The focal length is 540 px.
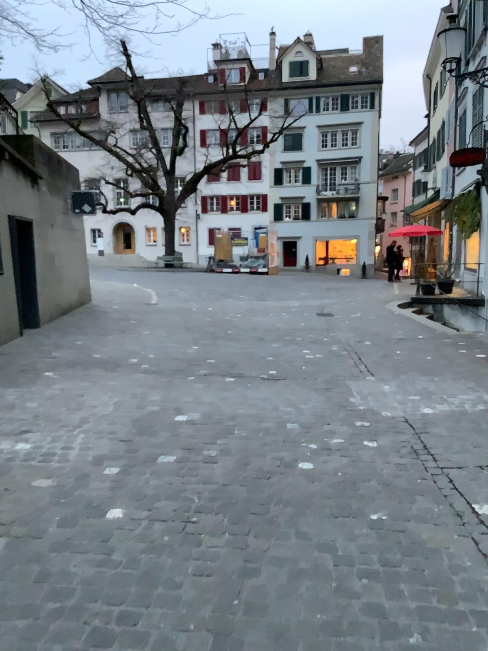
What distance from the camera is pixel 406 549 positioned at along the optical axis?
2436 mm

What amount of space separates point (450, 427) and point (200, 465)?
2.04 m

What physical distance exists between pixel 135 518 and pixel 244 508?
1.82ft

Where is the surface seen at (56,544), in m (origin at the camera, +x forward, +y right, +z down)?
(2.41, -0.83, 1.00)

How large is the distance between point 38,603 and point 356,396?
3487mm

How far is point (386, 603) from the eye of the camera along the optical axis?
2064mm

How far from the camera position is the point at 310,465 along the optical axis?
3398mm

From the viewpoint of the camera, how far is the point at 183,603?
2.04m

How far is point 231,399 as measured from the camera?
4836 millimetres

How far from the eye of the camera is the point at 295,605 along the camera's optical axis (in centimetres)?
204

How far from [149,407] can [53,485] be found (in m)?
1.58

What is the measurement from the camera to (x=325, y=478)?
3.21m

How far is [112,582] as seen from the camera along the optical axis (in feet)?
7.05

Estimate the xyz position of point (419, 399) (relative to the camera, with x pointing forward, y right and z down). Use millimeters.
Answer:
(4934, 1605, 736)

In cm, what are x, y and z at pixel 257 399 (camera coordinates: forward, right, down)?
(485, 12, 72)

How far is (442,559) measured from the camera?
2.37 meters

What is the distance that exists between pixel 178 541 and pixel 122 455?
1.13 m
